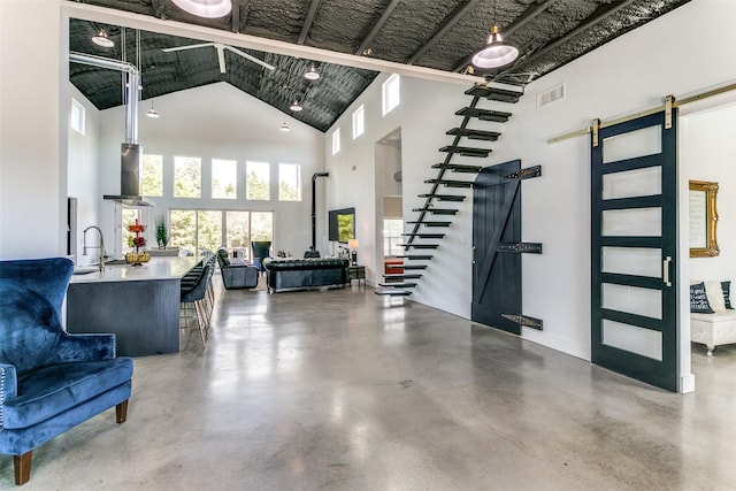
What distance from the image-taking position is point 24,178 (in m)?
3.03

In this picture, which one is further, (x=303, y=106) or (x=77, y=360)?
(x=303, y=106)

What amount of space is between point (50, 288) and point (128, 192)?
14.5 feet

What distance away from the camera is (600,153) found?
3.73m

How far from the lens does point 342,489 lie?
1.95 meters

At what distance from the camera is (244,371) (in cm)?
365

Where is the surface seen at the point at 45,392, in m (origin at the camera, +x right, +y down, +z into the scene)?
(-1.81, 0.82, 2.07)

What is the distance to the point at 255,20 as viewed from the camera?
3.36m

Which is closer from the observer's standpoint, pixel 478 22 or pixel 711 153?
pixel 478 22

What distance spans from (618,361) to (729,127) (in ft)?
11.2

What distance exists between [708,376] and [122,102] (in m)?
14.3

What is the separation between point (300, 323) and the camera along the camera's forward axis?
5.66 meters

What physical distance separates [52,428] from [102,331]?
2095 mm

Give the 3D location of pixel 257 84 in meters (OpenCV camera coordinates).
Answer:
(-3.58, -5.19, 11.94)

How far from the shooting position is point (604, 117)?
3729 millimetres

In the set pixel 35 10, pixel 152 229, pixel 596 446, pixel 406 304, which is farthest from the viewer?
pixel 152 229

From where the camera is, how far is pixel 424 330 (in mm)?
5277

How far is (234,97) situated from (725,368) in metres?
13.7

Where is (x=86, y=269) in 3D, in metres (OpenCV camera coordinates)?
(-3.51, 0.30, 4.62)

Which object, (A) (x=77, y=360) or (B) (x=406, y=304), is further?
(B) (x=406, y=304)

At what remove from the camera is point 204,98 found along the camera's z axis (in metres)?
12.3

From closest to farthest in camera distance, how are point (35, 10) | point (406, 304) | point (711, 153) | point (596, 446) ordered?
point (596, 446)
point (35, 10)
point (711, 153)
point (406, 304)

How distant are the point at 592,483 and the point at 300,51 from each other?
4194 mm
